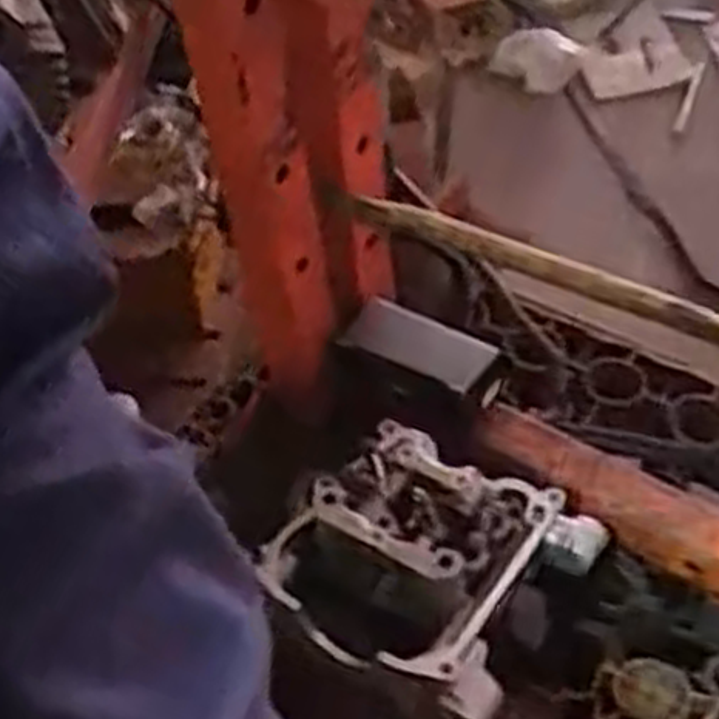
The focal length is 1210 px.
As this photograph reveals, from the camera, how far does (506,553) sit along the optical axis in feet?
2.370

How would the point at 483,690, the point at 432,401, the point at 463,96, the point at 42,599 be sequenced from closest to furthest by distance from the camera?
the point at 42,599 < the point at 483,690 < the point at 432,401 < the point at 463,96

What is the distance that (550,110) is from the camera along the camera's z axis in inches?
62.87

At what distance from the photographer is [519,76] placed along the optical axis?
159.3 centimetres

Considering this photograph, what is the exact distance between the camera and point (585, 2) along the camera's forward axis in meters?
1.754

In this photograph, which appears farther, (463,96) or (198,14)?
(463,96)

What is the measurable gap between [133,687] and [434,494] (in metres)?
0.376

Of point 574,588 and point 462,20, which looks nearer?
point 574,588

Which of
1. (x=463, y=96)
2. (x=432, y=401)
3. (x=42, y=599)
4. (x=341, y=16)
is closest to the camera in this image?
(x=42, y=599)

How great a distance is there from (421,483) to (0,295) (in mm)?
392

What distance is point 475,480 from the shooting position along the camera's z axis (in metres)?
0.686

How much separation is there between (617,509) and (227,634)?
438 mm

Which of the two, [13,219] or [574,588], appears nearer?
[13,219]

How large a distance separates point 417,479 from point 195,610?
0.356m

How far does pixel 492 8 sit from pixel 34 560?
1.476 m

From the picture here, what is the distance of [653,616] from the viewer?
2.696ft

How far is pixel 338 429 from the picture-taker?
0.830m

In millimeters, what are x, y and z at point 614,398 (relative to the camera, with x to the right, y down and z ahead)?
(181, 28, 850)

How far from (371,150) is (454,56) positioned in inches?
37.20

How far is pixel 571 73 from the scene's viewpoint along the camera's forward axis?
156.6 cm

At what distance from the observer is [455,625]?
26.15 inches

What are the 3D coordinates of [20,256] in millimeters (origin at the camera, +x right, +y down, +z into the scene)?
(-93, -28, 339)

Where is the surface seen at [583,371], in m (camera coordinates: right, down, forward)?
(0.161, 0.008, 0.861)
